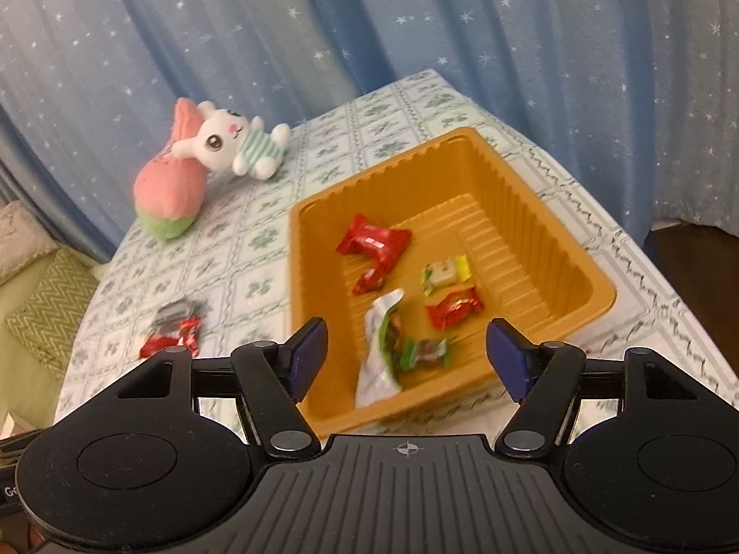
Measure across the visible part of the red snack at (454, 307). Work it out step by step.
Physical size ≈ 4.2 cm
Edge pixels: (430, 320), (478, 296)
Size in pixels = √((478 - 430)² + (320 - 296)²) = 54 px
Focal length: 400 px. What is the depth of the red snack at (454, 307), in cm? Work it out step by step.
Depth = focal length · physical size / size in pixels = 400 · 4.2 / 54 = 31.1 cm
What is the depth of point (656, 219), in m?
1.132
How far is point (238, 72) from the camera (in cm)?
82.2
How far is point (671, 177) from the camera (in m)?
1.013
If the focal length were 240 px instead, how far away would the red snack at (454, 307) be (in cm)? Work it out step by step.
Depth = focal length · physical size / size in pixels = 240 · 4.2 / 54 = 18.7 cm
